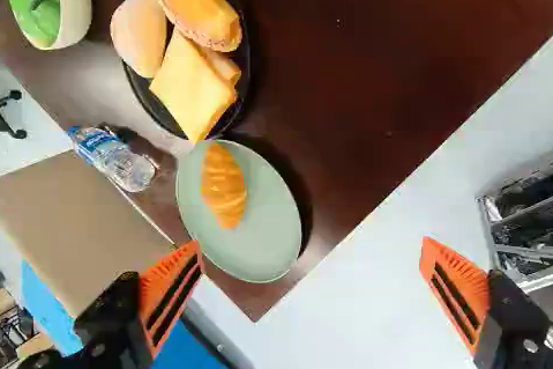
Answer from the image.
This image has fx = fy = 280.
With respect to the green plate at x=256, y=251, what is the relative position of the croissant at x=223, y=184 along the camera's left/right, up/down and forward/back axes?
Left 1.5 inches, up 4.7 inches, back 2.5 inches
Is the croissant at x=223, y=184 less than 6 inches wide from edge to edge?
Yes
